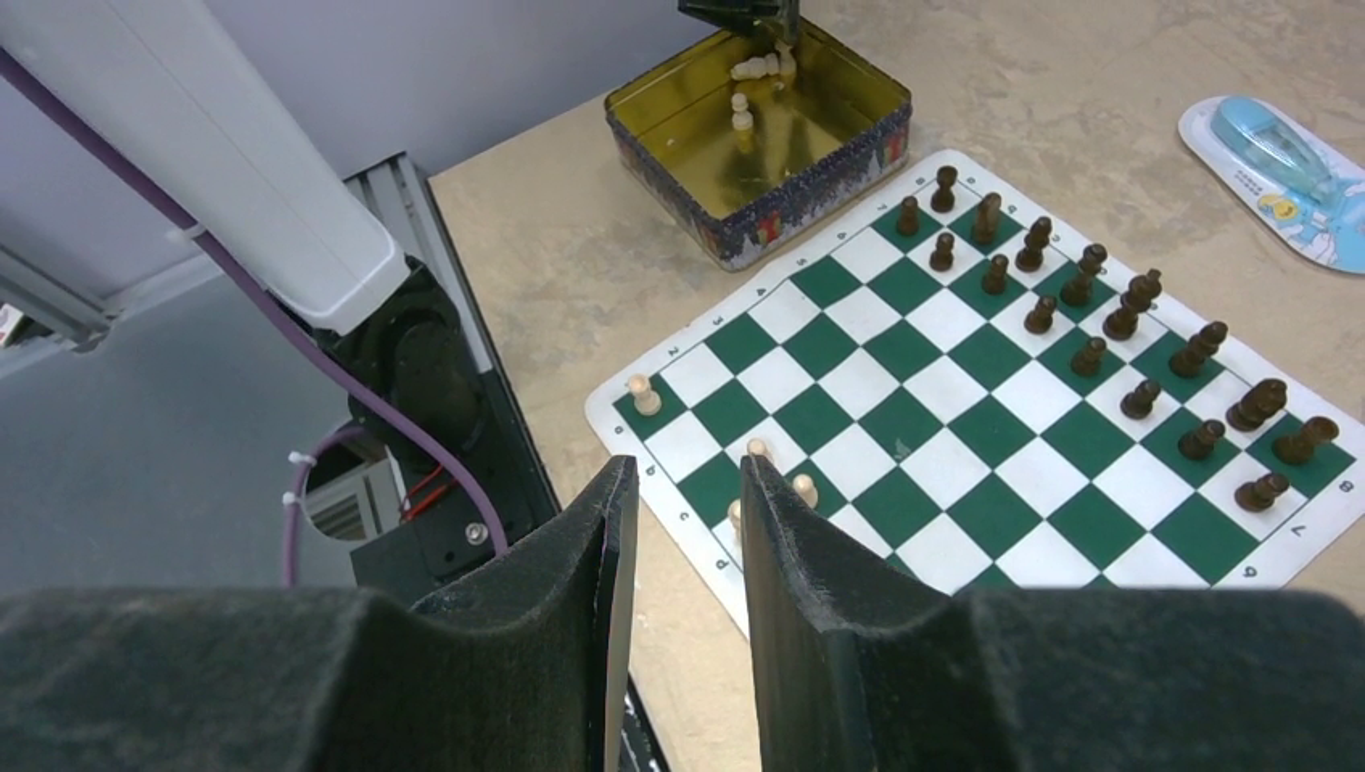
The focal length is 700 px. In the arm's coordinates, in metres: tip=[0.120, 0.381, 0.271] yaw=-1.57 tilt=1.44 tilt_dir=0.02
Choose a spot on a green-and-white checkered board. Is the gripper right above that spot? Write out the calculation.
Green-and-white checkered board: pixel (974, 454)
Going straight down, the gripper lands at: (784, 674)
Offset right in the picture ≈ 0.118 m
Offset up in the picture ≈ 0.116 m
Picture right, in the arm's axes = (cos(yaw), sin(yaw)) = (cos(-1.57), sin(-1.57)) = (0.001, -1.000)
Picture up, in the arm's axes = (-sin(yaw), cos(yaw)) = (1.000, 0.001)
Move = offset right × picture right + offset up × picture up = 0.118 × (0.001, -1.000) + 0.116 × (1.000, 0.001) = (0.116, -0.118) m
Goal = tip + move = (0.120, 0.381) + (0.116, -0.118) = (0.236, 0.263) m
Length of the move = √(0.116² + (-0.118)²) = 0.165 m
Lined up (within 0.02 m)? 0.165 ≥ 0.02, so no
